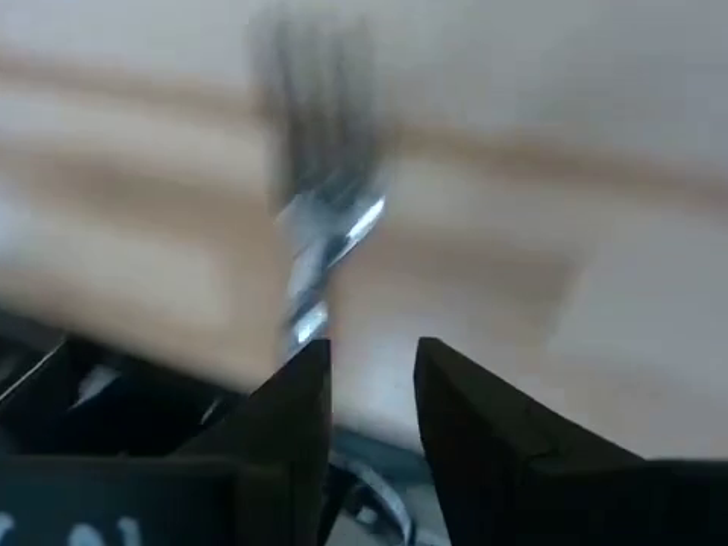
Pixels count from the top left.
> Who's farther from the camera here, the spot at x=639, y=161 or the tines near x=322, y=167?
the tines near x=322, y=167
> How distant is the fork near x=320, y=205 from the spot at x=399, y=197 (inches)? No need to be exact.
about 1 in
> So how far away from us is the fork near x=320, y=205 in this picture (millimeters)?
about 136 mm
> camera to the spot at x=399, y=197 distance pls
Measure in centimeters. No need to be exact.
about 13 cm
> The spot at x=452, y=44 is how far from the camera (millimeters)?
about 105 mm
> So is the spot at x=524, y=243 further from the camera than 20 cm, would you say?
no
